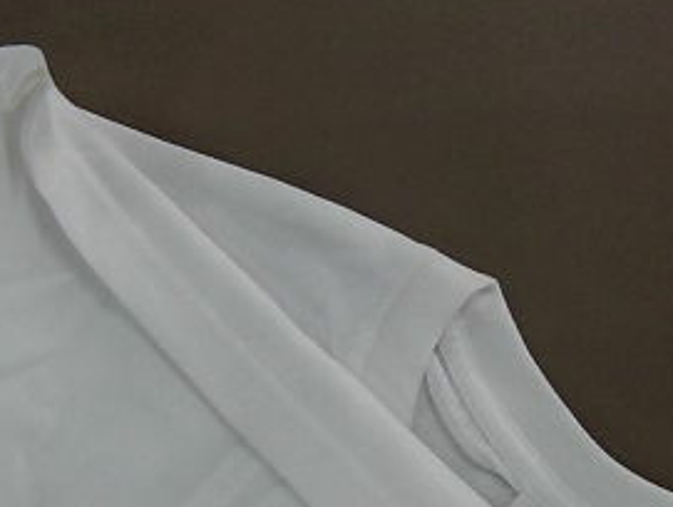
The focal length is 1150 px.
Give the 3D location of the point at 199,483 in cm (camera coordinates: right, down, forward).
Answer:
(-4.7, 8.0, 39.8)

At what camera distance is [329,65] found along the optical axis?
40.8 centimetres

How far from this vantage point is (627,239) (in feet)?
1.293

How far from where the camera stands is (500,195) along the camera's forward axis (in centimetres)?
40.0

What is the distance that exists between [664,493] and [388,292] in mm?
116

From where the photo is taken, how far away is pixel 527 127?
1.313 feet

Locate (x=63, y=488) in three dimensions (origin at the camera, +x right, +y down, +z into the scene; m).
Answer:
(-0.095, 0.082, 0.401)

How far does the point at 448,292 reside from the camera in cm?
39.5

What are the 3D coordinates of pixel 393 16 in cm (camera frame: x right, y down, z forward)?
(2.0, -8.4, 40.7)

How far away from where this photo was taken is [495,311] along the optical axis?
0.395m

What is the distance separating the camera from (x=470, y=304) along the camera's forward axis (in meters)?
0.395

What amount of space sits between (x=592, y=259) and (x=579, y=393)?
0.153 feet

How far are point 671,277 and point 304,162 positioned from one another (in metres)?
0.134

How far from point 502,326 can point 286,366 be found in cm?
7.6

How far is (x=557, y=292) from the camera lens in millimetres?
396

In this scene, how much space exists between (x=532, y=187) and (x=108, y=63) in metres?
0.157

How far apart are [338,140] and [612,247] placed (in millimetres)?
102

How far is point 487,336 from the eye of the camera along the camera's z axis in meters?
0.395
